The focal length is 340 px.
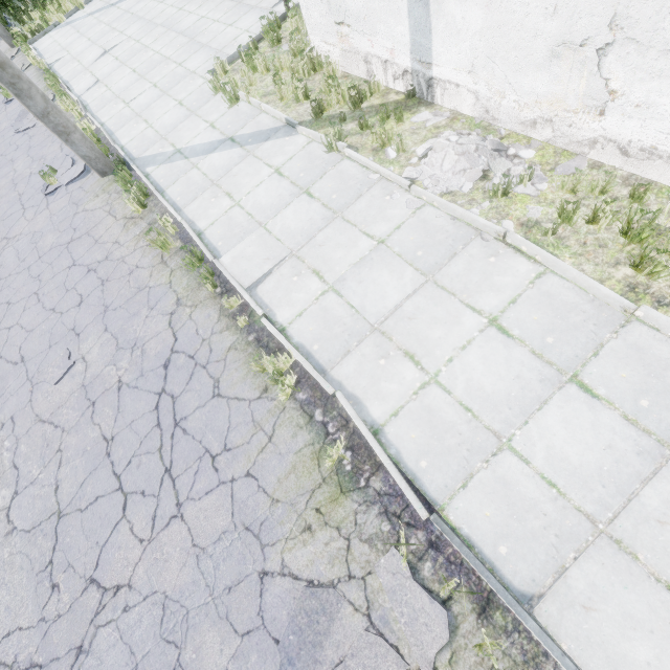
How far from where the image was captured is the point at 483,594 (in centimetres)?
285

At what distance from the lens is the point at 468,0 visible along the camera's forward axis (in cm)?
446

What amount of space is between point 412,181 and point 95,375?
20.1 ft

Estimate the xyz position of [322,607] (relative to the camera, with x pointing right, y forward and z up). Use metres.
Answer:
(-0.12, 3.31, -2.69)

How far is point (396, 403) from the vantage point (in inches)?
157

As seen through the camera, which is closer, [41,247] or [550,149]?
[550,149]

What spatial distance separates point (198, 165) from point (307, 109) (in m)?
2.68

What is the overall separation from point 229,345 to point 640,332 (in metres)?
5.08

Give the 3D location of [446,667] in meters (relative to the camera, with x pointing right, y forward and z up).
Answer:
(0.97, 2.91, -2.88)

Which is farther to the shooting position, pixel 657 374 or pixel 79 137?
pixel 79 137

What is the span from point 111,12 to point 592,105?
66.8 feet

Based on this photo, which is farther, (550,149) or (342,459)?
(550,149)

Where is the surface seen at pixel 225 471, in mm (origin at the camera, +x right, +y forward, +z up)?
(-1383, 4234, -1727)

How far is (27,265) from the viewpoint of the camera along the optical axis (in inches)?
304

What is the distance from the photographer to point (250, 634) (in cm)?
342

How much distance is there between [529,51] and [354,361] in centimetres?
460

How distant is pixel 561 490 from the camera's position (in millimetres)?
3195

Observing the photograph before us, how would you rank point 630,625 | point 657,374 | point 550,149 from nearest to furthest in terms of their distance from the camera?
point 630,625 < point 657,374 < point 550,149

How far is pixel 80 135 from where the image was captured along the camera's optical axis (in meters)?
7.73

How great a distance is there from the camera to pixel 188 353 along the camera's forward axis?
17.2ft

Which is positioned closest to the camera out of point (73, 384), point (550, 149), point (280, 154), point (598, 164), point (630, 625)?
point (630, 625)

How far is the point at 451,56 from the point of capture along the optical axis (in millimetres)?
5191

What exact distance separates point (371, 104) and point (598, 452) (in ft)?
22.5
